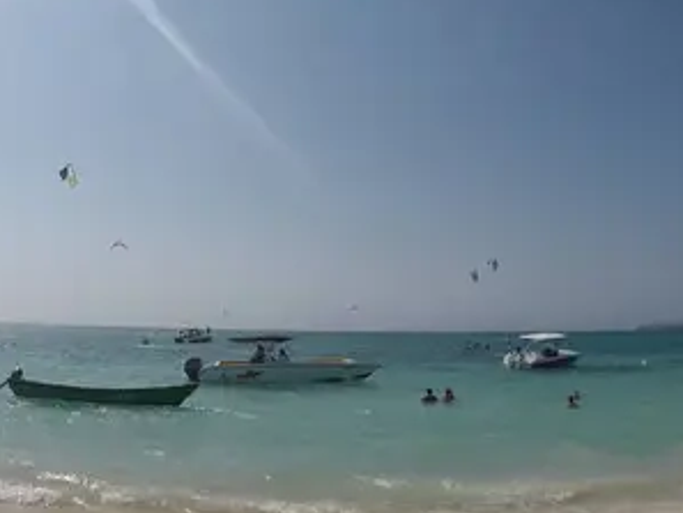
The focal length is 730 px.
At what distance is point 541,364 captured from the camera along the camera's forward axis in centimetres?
5430

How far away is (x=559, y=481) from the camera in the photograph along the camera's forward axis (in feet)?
50.8

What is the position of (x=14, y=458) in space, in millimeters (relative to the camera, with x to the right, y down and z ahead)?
(-7363, 4597, 15461)

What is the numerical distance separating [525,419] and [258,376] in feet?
55.8

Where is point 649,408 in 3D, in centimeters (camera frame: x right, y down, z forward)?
(1231, 625, 3128)

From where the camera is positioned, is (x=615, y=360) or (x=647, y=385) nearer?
(x=647, y=385)

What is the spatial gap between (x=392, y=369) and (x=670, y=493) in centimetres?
4337

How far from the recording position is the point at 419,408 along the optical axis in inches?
1214

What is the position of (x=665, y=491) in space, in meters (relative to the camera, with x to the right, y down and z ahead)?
(6.17, 4.57, 14.90)

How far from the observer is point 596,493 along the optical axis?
567 inches

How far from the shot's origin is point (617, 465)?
58.2 ft

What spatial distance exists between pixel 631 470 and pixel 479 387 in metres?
25.4

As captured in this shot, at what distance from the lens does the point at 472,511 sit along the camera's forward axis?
41.2 feet

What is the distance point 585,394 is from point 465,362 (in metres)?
30.7

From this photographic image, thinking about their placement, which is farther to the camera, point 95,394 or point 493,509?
point 95,394

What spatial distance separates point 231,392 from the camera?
36971mm

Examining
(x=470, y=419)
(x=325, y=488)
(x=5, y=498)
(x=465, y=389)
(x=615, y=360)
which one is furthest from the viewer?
(x=615, y=360)

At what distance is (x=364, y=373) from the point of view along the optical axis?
142 feet

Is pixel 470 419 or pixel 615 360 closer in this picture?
pixel 470 419

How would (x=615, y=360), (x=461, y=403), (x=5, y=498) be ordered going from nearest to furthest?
1. (x=5, y=498)
2. (x=461, y=403)
3. (x=615, y=360)

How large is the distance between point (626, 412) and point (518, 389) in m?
10.9

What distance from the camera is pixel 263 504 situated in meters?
12.3

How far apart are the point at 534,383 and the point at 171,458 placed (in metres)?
32.1
